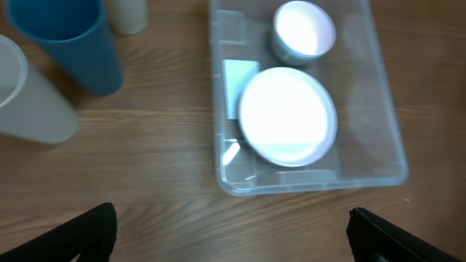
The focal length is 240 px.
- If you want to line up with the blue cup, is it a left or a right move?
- left
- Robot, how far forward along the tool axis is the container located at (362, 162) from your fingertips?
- roughly 27.4 centimeters
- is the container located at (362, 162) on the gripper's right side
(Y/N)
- Y
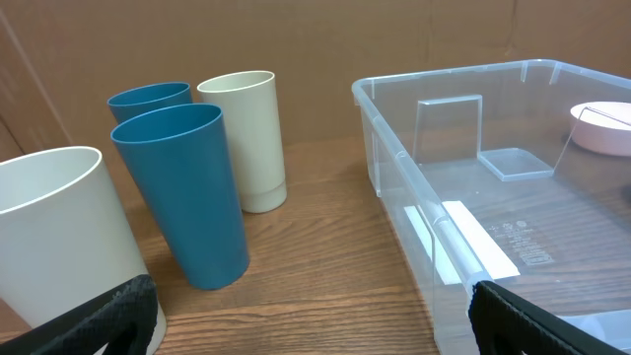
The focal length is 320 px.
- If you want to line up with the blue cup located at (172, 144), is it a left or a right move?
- left
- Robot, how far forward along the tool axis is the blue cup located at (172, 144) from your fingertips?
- roughly 14.9 centimeters
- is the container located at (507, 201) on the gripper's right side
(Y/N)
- Y
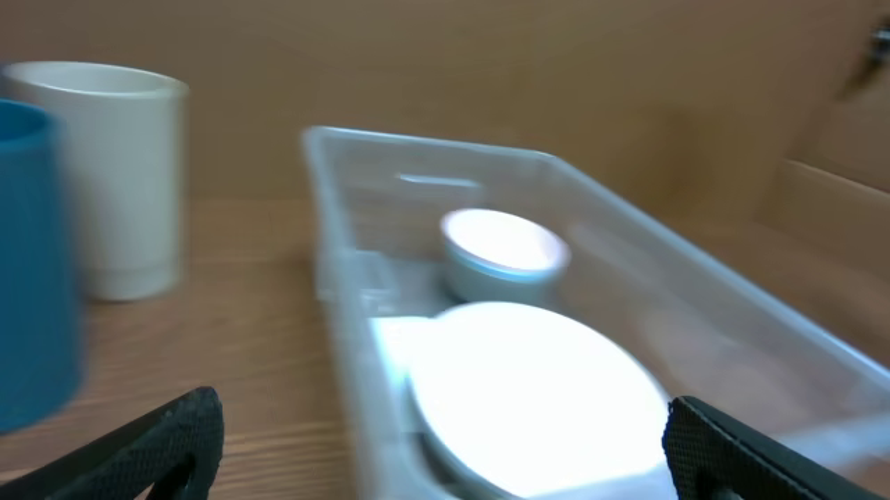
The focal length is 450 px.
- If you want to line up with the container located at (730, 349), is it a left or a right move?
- right
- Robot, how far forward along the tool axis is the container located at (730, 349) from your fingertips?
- roughly 18.2 centimeters
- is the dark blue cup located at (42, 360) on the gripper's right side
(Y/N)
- N
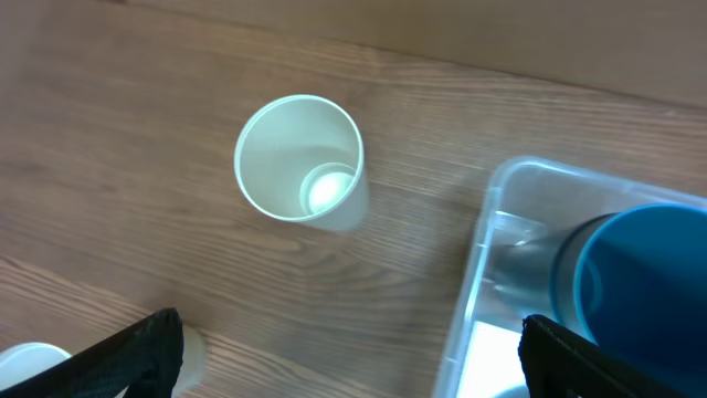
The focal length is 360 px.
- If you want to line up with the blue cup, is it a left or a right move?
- right
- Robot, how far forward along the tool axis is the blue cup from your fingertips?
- roughly 12.4 centimeters
